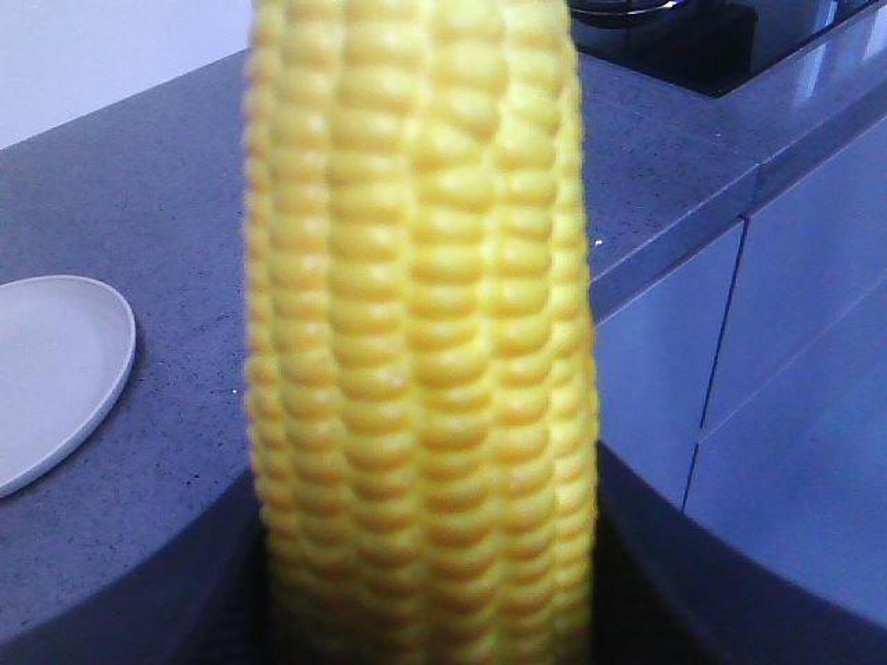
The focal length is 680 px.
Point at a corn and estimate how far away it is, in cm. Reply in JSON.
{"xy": [423, 398], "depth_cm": 7.6}
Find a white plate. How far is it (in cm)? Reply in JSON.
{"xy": [65, 326], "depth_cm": 51.9}
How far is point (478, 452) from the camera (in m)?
0.078
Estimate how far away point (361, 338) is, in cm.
7.5
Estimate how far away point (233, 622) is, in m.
0.076
